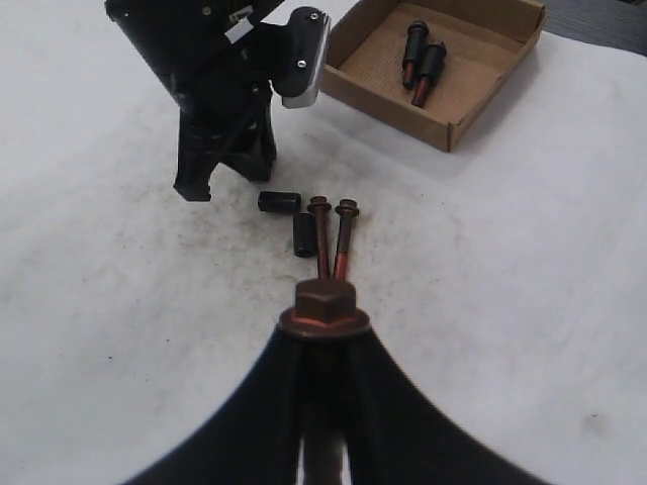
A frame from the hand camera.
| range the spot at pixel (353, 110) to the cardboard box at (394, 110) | 2 inches. |
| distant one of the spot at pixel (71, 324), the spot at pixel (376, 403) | The spot at pixel (71, 324). |
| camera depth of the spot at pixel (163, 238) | 17 inches. |
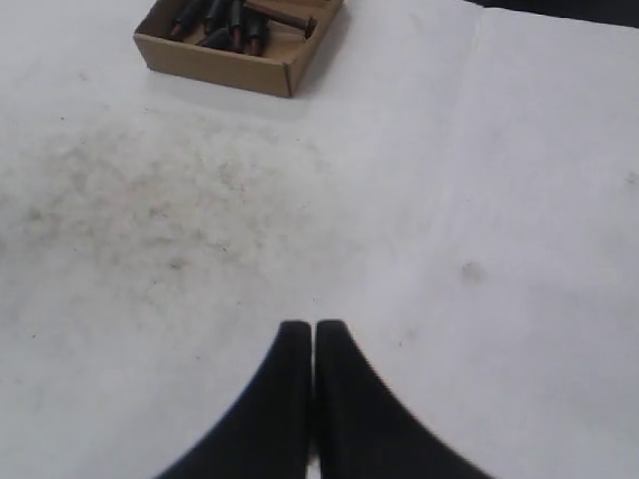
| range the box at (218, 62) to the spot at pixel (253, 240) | 7 inches. |
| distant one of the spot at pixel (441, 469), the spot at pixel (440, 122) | The spot at pixel (440, 122). |
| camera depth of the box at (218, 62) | 19 inches. |
